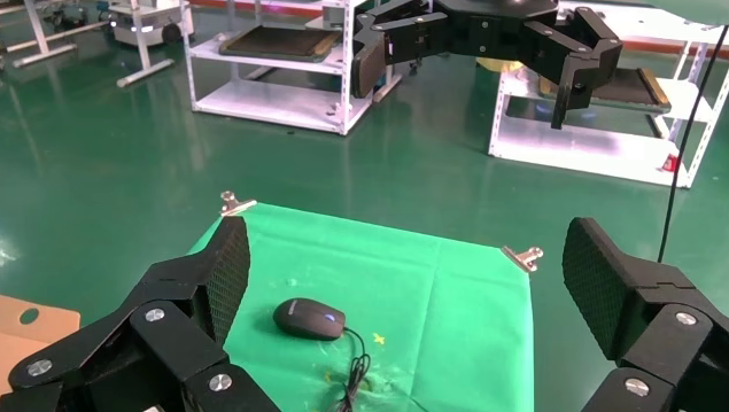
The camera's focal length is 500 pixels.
line length the mouse at (309, 318) to the point at (390, 313)	12.8 cm
distant one of the point at (454, 403), the point at (390, 313)	The point at (390, 313)
direct distance the point at (280, 273)–the point at (271, 290)	3.9 cm
the mouse at (309, 318) depth from viewpoint	68.3 cm
the point at (426, 279) to the point at (433, 325) straight line	9.3 cm
the point at (280, 273) depth value	79.9 cm
measured depth of the point at (433, 325)	72.6 cm
3D distance between the point at (296, 326) and the point at (454, 403)	22.8 cm
